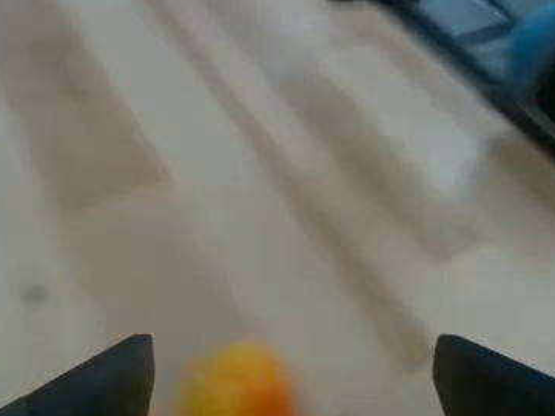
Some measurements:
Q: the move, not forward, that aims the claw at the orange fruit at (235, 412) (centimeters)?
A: That's 1.5 cm to the left and 1.1 cm down.
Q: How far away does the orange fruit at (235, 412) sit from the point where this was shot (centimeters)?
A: Close to 11.0 cm.
